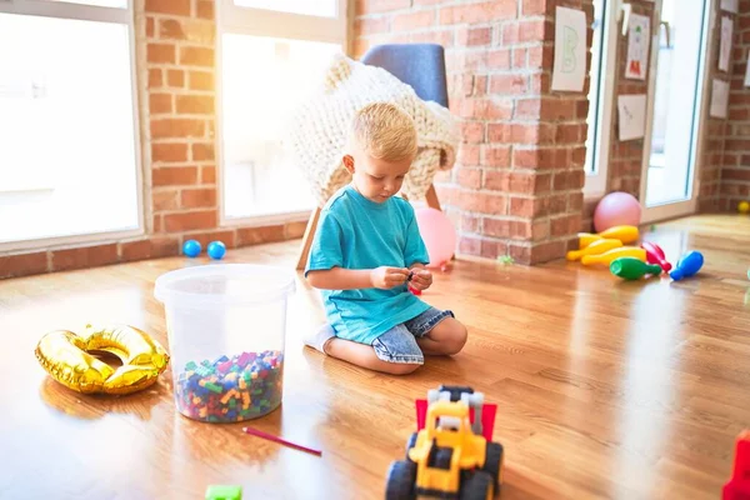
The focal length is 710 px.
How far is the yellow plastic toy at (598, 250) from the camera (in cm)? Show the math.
Edge pixels: (566, 256), (620, 241)
True span parallel to the image plane ≈ 22.0 cm
Apparent span = √((620 - 566)² + (256 - 241)²) = 56 px
Distance from the camera = focal length × true span / apparent span = 710 × 22.0 / 56 = 278.9 cm
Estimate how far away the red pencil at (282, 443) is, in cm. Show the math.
Edge pixels: (242, 428), (321, 455)
True span parallel to the image plane ≈ 14.1 cm
Apparent span = √((321 - 242)² + (455 - 428)²) = 83 px
Distance from the camera = focal length × true span / apparent span = 710 × 14.1 / 83 = 120.6 cm
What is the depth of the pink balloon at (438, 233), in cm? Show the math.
Edge pixels: (424, 206), (441, 269)
True span parallel to the image plane ≈ 23.1 cm
Apparent span = √((441 - 424)² + (269 - 206)²) = 65 px
Distance from the camera = focal length × true span / apparent span = 710 × 23.1 / 65 = 252.3 cm
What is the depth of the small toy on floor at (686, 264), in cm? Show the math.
Edge pixels: (700, 252), (675, 281)
True span parallel to the image plane ≈ 13.5 cm
Apparent span = √((700 - 675)² + (281 - 252)²) = 38 px
Distance from the camera = focal length × true span / apparent span = 710 × 13.5 / 38 = 252.2 cm
